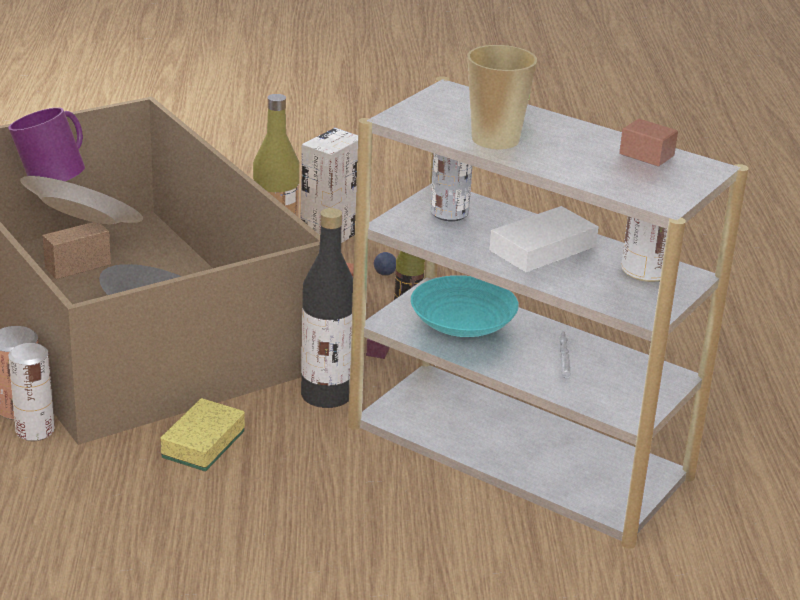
Between the box near column 330, row 179 and the can near column 31, row 391, which is at greater depth? The box
Estimate how far the box near column 330, row 179 lies from the spot at column 531, row 202 in the physical scene. (in meters) 0.45 m
how far away is the cup near column 499, row 93 from the camera in this shot
(in meters) 1.91 m
Depth to the bowl near column 463, row 305, please. (in meters) 2.22 m
Would the spot at column 0, row 220 be farther from the viewpoint than the spot at column 37, row 399? Return a boolean. True
hey which is further back, the spot at column 142, row 192 or the spot at column 253, row 305 The spot at column 142, row 192
